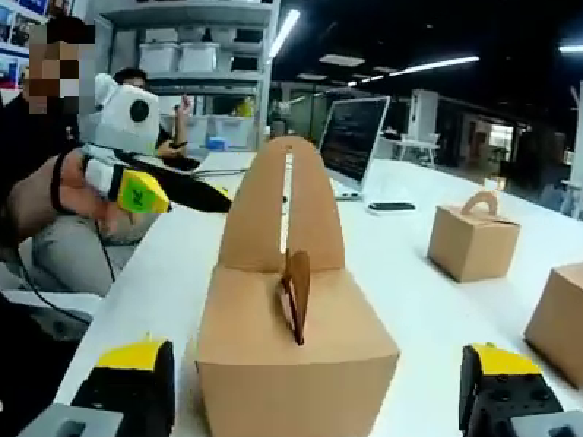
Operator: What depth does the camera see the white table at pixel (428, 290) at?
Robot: 13.7 inches
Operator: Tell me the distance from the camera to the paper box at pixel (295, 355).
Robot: 5.2 inches
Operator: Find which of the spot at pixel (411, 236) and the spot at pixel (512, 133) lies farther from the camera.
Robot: the spot at pixel (512, 133)
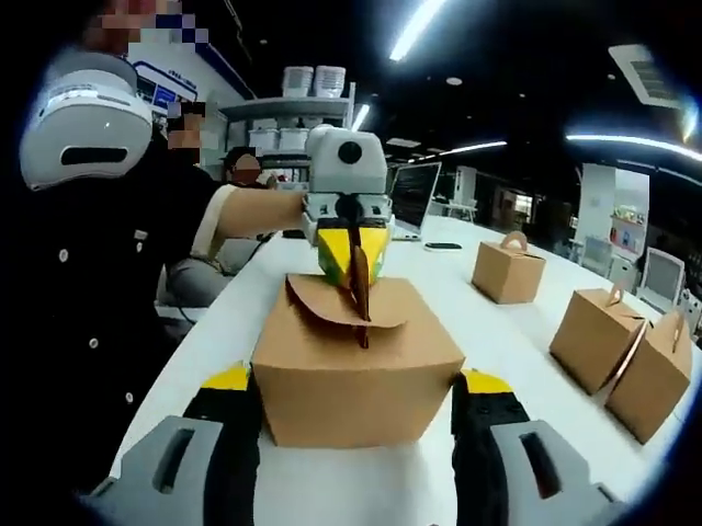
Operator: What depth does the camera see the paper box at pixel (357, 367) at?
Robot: 3.5 inches
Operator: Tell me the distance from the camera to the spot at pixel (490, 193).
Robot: 183.1 inches
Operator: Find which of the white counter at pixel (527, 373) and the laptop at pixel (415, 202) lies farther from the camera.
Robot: the laptop
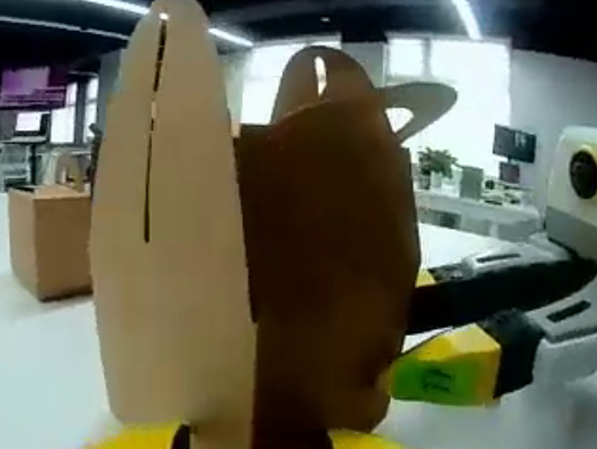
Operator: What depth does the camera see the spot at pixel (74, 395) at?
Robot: 6.6 inches
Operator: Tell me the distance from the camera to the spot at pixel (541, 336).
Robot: 5.0 inches
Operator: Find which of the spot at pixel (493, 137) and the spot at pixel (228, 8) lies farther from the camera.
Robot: the spot at pixel (228, 8)
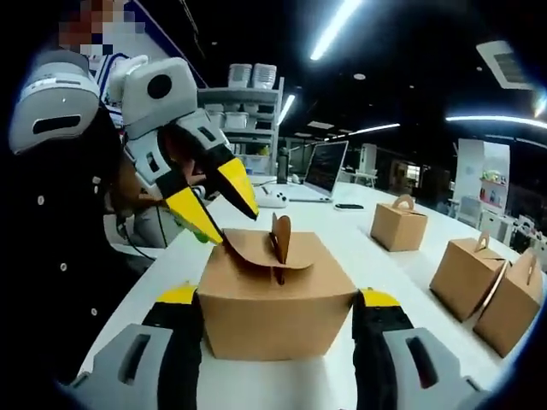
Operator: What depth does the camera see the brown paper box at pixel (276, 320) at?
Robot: 3.6 inches
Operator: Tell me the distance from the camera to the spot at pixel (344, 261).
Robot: 11.1 inches
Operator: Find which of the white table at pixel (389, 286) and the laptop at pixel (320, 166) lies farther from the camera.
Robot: the laptop
